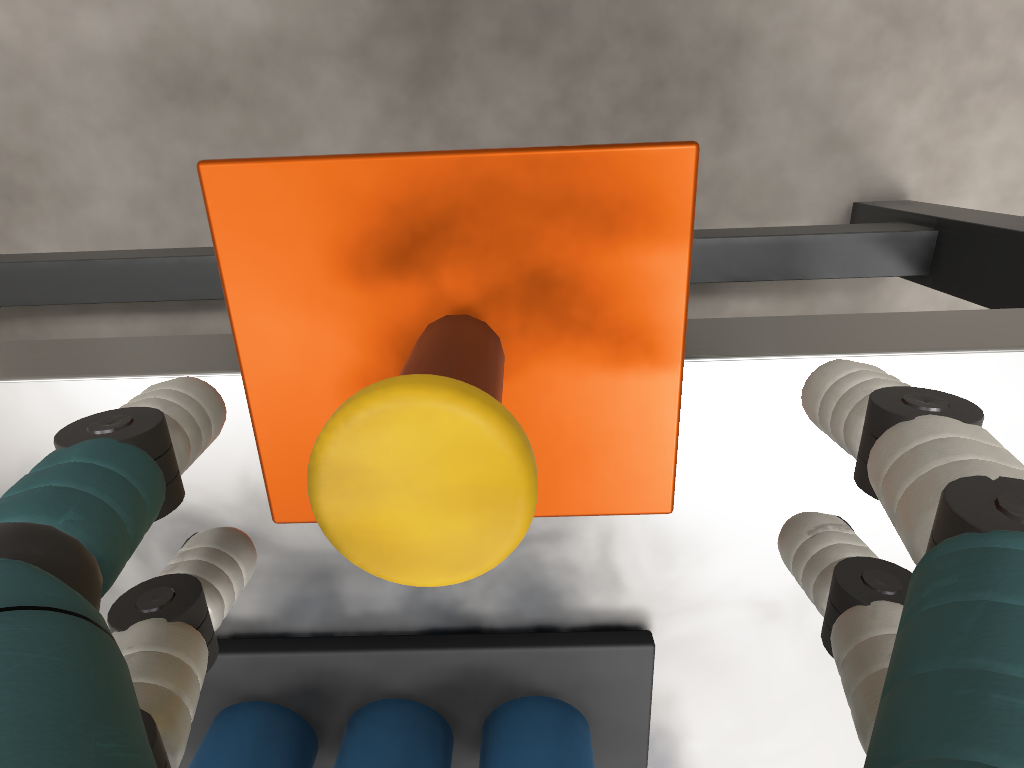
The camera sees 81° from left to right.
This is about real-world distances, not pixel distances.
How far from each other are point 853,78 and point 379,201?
3.304 ft

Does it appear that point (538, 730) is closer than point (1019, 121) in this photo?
Yes

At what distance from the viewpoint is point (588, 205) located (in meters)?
0.170

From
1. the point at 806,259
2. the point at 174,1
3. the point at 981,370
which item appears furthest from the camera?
the point at 174,1

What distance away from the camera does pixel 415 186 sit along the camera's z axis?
16.9cm

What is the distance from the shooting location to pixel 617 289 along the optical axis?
0.588 ft

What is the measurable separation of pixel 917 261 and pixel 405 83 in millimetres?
763

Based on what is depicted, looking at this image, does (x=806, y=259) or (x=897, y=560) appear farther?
(x=806, y=259)

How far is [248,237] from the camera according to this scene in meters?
0.175

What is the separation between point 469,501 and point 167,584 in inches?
2.50

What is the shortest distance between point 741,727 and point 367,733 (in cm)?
16.6

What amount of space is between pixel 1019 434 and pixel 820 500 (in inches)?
2.85

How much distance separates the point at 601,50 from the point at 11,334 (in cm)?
111.2

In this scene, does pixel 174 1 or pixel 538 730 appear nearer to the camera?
pixel 538 730

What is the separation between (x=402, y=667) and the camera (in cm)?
25.0

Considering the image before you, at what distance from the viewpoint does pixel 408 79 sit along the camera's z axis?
915mm

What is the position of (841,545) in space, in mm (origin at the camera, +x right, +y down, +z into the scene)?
(68, 33, 125)

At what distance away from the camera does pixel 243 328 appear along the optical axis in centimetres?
18.5

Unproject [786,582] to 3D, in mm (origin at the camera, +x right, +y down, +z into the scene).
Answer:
(111, 80, 245)

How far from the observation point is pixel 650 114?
93.0cm

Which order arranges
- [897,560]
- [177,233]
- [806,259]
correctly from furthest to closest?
[177,233]
[806,259]
[897,560]

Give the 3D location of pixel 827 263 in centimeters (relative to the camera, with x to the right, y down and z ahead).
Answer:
(41.3, -15.8, 79.2)

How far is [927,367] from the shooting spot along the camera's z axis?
210 millimetres
